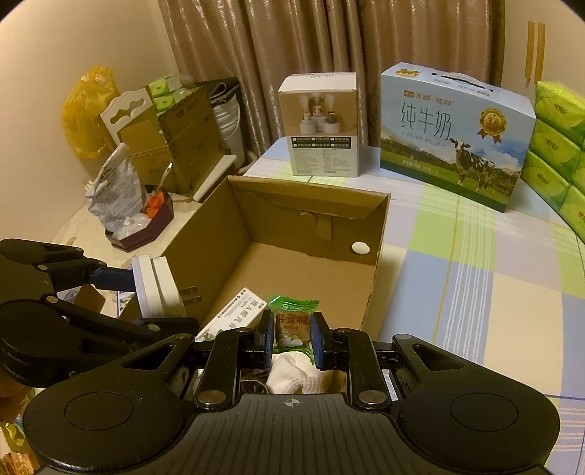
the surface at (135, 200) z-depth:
0.964 meters
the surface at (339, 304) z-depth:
0.346 meters
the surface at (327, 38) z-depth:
0.986 meters
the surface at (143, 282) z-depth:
0.163 meters
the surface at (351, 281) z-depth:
0.364 meters
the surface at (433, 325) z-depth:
0.304 meters
